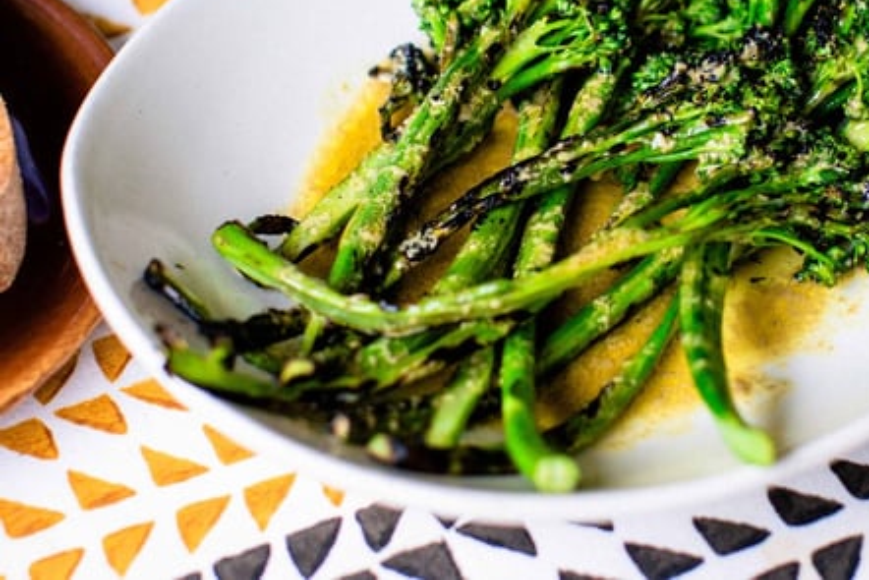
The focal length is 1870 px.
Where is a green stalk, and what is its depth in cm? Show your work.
Location: (712, 352)
Edge pixels: (691, 248), (744, 461)
Span in the image = √((744 - 691)² + (461 - 248)²) = 219 px
Real span ≈ 4.7 cm
Depth = focal length × real span / span in the image = 1870 × 4.7 / 219 = 40.1 cm
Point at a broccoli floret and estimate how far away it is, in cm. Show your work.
Location: (649, 134)
Edge pixels: (398, 248), (795, 75)
Span in the image = √((795 - 398)² + (248 - 75)²) = 433 px
Real span ≈ 10.2 cm
Depth = focal length × real span / span in the image = 1870 × 10.2 / 433 = 44.1 cm
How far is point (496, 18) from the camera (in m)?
0.469
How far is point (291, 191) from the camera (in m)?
0.460
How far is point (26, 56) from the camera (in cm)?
50.1
